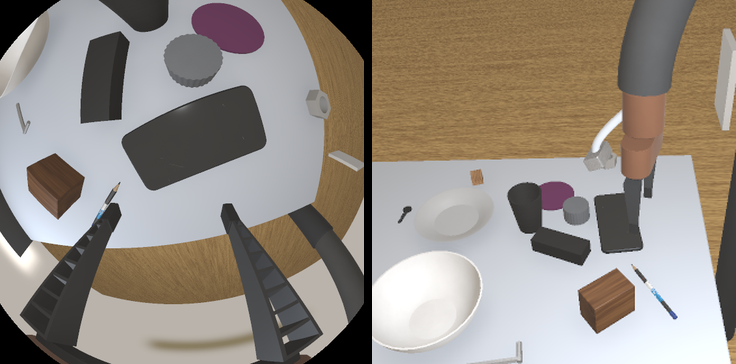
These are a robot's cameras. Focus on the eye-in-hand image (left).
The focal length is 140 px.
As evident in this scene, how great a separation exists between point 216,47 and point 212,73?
0.098 feet

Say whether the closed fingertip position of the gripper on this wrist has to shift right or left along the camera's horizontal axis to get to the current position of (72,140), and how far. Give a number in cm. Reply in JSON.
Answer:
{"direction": "left", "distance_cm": 14.6}

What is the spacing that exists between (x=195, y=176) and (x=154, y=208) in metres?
0.075

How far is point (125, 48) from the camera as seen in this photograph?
3.48 inches

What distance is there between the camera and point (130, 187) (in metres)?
0.175

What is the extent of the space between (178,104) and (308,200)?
27.9 centimetres

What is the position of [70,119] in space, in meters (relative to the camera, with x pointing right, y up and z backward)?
(-0.155, 0.087, -0.131)

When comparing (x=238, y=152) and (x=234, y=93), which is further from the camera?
(x=238, y=152)

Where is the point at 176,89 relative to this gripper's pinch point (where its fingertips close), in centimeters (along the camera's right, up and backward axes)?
(0.6, 12.3, -0.6)

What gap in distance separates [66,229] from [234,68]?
1.442ft

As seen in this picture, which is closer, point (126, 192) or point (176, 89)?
point (176, 89)

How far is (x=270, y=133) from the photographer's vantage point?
0.137m

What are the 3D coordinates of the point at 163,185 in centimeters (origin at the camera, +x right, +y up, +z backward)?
(-2.3, -0.4, -16.3)

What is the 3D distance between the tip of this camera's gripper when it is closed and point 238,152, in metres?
0.098

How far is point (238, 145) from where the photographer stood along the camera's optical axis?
0.455 feet

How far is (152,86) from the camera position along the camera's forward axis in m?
0.119

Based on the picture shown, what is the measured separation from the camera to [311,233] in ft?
0.820

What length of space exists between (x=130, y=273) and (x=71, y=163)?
8.453ft

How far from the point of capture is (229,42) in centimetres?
8.7

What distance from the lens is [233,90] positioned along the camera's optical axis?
0.112m

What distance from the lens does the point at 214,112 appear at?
0.124 meters

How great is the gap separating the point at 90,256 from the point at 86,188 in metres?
0.153

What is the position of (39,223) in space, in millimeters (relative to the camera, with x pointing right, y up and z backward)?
(-449, -130, -246)
